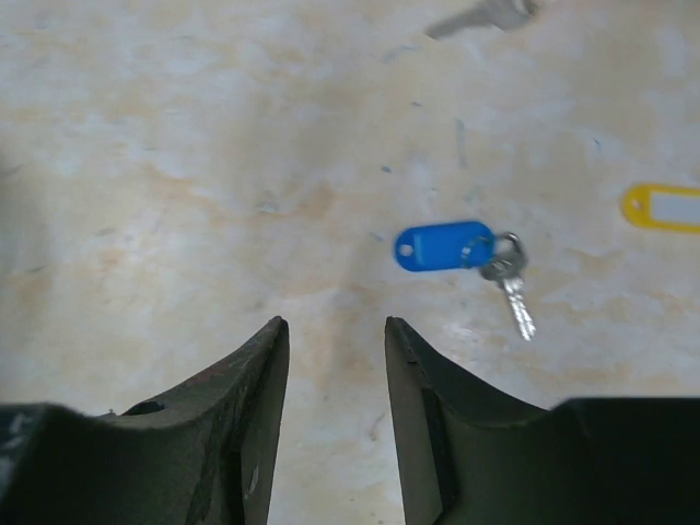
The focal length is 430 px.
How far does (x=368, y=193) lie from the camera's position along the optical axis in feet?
0.702

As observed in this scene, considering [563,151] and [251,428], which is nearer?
[251,428]

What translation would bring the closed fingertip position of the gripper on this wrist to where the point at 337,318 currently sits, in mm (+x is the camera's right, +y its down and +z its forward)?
(-3, 6, 67)

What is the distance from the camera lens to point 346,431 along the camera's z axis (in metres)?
0.216

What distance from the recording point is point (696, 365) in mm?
206

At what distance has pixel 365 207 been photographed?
0.702ft

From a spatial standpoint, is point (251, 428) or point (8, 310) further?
point (8, 310)

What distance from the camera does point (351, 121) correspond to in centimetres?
21.4

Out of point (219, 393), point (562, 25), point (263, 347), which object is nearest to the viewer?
point (219, 393)

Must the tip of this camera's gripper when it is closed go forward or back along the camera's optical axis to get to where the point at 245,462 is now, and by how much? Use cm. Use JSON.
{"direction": "back", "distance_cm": 7.2}

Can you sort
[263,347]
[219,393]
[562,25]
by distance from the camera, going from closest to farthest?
[219,393] < [263,347] < [562,25]

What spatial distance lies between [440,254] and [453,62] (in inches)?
3.75

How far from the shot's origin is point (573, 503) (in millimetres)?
36

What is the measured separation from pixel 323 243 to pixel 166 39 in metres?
0.133

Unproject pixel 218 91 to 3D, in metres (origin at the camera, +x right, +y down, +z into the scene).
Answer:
(-0.067, -0.089, 0.218)

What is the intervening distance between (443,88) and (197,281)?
15.8cm

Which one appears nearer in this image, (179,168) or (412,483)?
(412,483)

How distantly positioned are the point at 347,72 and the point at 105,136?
130 mm

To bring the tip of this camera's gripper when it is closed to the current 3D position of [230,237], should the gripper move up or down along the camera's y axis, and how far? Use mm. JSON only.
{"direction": "up", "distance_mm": 34}

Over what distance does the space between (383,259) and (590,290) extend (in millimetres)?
102

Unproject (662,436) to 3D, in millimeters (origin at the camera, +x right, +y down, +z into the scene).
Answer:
(24, 13, 33)

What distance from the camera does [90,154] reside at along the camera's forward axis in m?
0.222

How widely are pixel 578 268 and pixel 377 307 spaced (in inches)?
3.93

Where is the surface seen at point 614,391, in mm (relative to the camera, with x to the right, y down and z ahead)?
(130, 61, 208)

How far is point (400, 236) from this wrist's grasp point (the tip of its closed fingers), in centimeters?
7.8

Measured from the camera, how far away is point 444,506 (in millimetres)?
69

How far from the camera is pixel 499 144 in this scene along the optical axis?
8.27 inches
